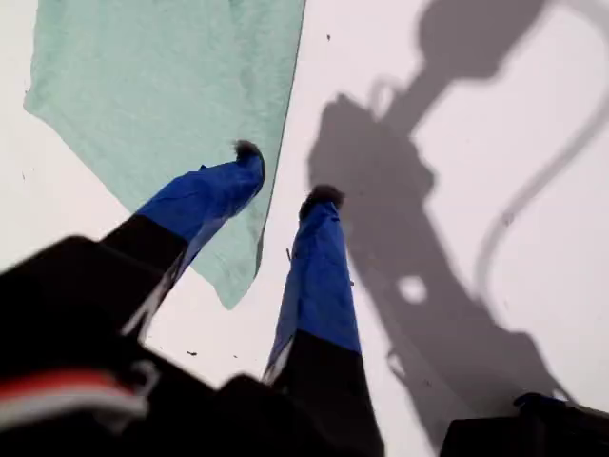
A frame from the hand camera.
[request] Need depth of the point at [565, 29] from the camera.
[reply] ~21.1 cm
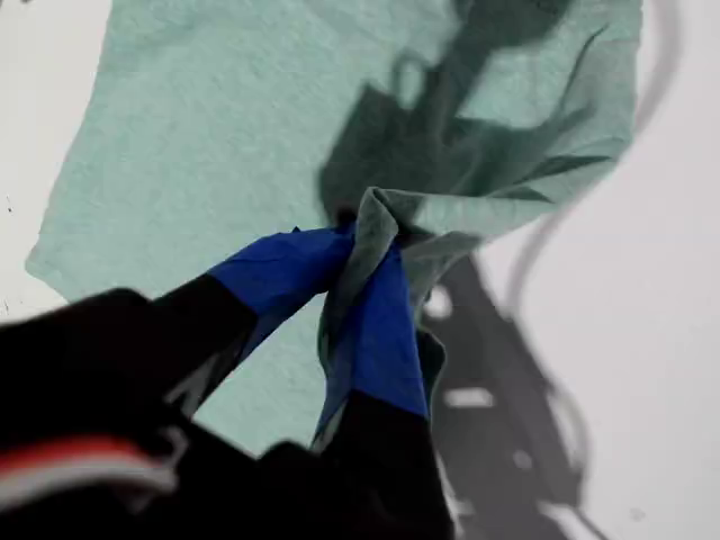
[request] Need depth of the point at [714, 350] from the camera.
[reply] ~22.3 cm
